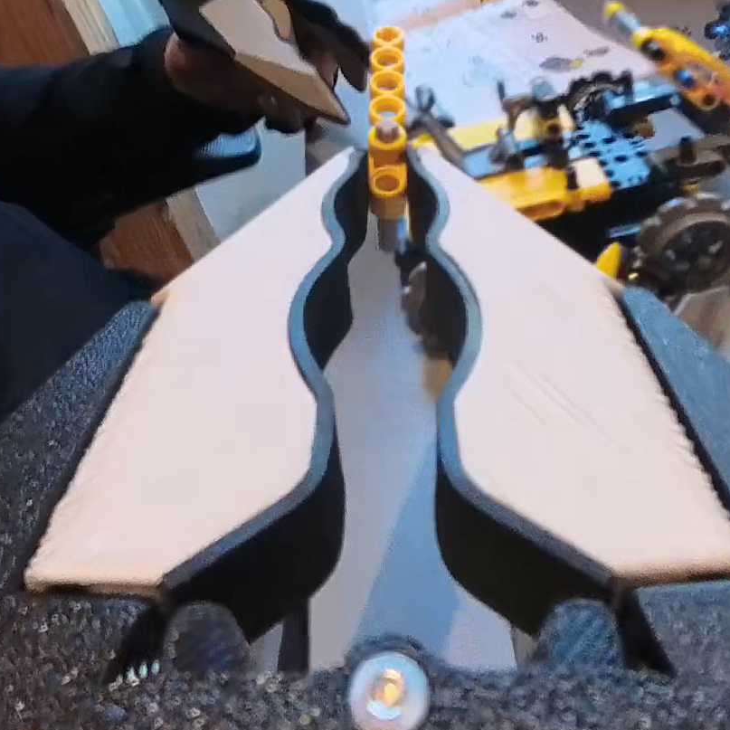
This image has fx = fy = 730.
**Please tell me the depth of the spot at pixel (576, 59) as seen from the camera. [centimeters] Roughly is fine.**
Approximately 40 cm.

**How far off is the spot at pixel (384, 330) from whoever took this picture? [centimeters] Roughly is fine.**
Approximately 28 cm.

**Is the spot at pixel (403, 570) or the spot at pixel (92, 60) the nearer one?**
The spot at pixel (403, 570).

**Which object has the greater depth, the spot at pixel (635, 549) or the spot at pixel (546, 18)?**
The spot at pixel (546, 18).

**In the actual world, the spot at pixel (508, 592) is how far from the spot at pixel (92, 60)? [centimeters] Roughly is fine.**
Approximately 46 cm.

